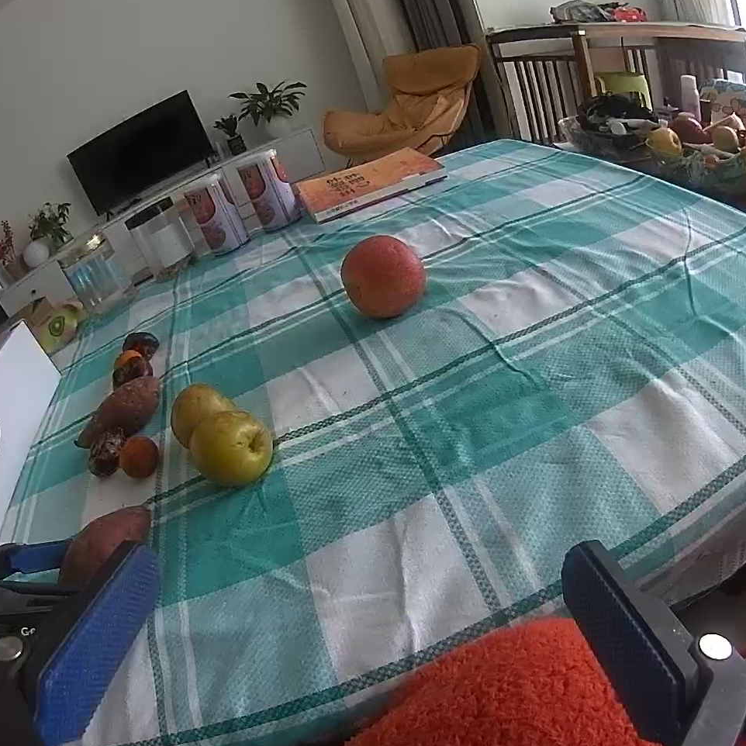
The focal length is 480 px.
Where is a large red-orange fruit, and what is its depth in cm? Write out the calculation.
Location: (382, 273)
Opposite edges: (353, 248), (411, 305)
Apparent size = √((411 - 353)² + (305 - 248)²) = 81 px
Real size ≈ 6.6 cm
Distance from the camera = focal length × real size / apparent size = 480 × 6.6 / 81 = 39.1 cm
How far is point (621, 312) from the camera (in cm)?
30.9
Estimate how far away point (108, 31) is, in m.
1.960
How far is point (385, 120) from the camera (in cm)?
211.9
